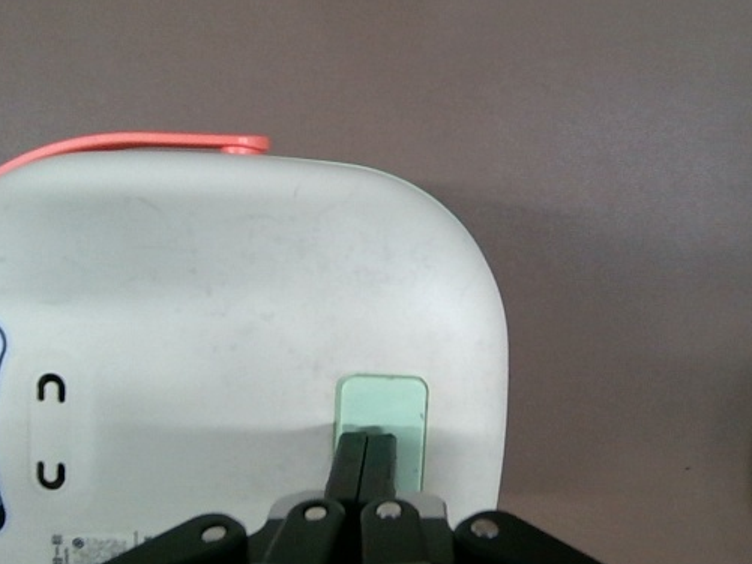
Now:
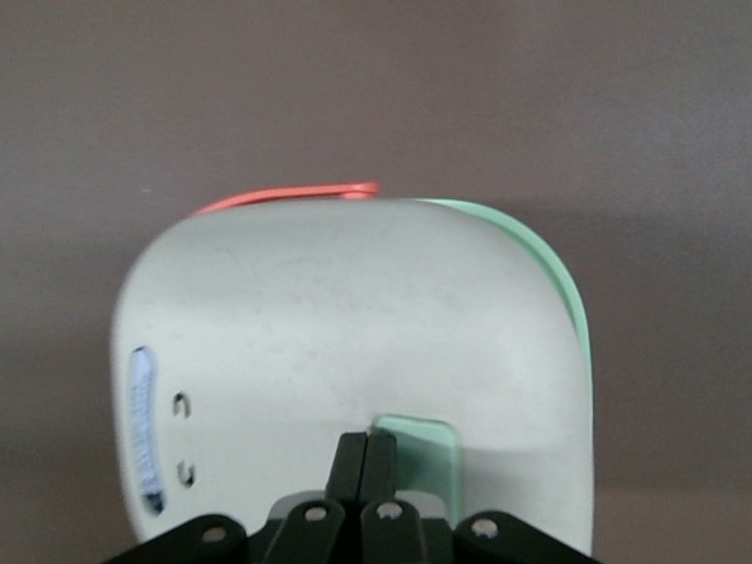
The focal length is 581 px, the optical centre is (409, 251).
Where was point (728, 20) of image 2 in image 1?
[666, 14]
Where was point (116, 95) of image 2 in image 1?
out of view
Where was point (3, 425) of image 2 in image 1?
out of view
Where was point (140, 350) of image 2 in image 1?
moved
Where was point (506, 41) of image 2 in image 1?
[435, 5]
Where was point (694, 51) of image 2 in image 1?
[629, 43]
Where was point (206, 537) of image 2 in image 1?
on the gripper
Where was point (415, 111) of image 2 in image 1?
[326, 72]
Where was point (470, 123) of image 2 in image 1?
[387, 92]
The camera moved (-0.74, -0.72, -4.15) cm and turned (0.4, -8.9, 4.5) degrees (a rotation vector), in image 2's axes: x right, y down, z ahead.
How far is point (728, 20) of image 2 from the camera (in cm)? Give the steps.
Match in image 1: (666, 14)
Lens distortion: small
Without the rotation = (666, 14) rotated by (-0.4, 8.9, -4.5) degrees = (760, -26)
Shift in y = -26 − 20 = -46 px
Pixels from centre = -26 − 251 = -277 px
Depth = (focal length × move down − pixels from centre × move ahead) ÷ shift = (581 × (-0.72) − (-277) × (-4.15)) ÷ (-46) = (-418.32 − 1149.55) ÷ (-46) = -1567.87 ÷ (-46) = 34.1 cm
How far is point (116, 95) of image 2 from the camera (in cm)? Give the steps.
Match in image 1: out of view, so can't triangulate
Depth ≈ 41.6 cm
